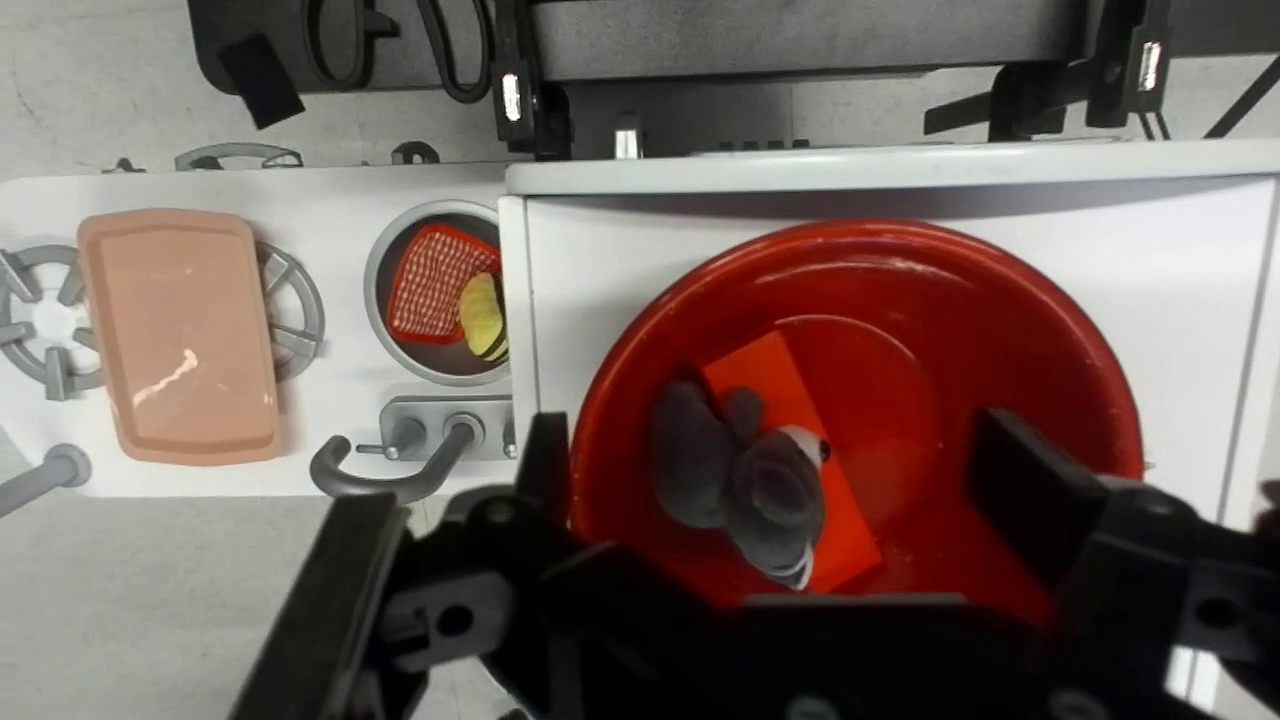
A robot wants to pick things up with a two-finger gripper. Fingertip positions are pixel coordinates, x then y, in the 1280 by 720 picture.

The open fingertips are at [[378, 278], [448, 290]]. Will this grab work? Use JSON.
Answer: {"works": true}

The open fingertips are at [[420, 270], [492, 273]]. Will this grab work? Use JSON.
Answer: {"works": false, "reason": "finger_hits_object"}

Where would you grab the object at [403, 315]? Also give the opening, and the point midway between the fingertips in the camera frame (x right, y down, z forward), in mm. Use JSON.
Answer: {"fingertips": [[389, 276], [437, 290]], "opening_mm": 42, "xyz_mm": [-194, -67, 635]}

